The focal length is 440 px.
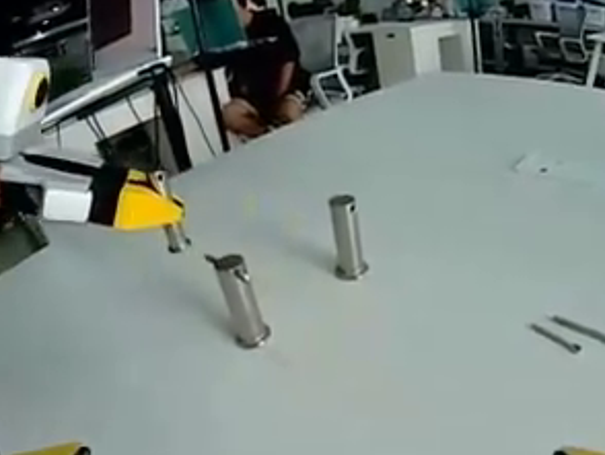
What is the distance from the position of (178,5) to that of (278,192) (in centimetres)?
183.1

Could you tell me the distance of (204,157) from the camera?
2165mm

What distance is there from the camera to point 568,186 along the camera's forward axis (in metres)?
0.419

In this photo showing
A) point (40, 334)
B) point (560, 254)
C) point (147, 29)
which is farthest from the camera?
point (147, 29)

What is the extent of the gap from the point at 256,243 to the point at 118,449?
0.241m

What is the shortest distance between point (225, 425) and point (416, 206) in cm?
29.1

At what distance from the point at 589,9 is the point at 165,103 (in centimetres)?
514.0

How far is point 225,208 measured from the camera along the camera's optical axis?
51.3cm

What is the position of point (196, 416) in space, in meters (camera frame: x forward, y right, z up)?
(0.243, -0.065, -0.115)

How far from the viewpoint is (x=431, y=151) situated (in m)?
0.568

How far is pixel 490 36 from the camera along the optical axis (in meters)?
4.636

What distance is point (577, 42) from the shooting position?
3.741 meters

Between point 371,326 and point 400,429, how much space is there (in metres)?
0.088

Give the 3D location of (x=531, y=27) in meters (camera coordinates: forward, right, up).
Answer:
(4.362, 2.746, 2.465)

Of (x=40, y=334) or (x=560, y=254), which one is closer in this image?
(x=560, y=254)

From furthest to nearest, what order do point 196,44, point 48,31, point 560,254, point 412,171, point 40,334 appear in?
point 48,31
point 196,44
point 412,171
point 40,334
point 560,254

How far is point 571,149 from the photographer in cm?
50.8

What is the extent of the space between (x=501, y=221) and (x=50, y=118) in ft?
2.006

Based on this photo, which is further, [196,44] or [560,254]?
[196,44]

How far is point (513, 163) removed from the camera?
49.3 centimetres

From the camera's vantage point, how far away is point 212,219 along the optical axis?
492mm

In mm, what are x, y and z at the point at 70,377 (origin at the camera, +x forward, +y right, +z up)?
(290, -180, -113)

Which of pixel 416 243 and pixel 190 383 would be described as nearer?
pixel 190 383
